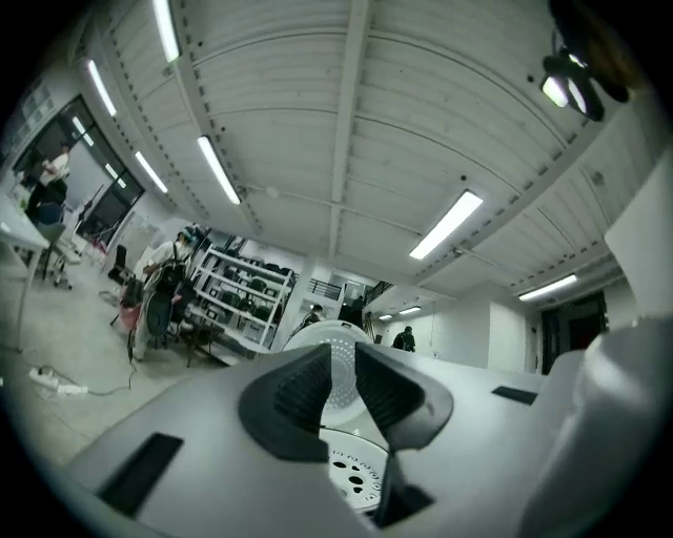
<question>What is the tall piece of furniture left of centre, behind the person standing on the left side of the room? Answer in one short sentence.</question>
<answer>It is a white shelving rack with dark items on its shelves.</answer>
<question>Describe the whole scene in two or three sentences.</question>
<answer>A fisheye view from a gripper shows a large indoor room with a pale ceiling and long bright lights. The gripper's fingers are in front of a white round object with holes in it. Several people, some furniture and a rack full of items can be seen in the background.</answer>
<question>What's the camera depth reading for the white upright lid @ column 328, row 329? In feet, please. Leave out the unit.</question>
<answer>1.2</answer>
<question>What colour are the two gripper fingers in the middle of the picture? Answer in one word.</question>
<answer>Black</answer>
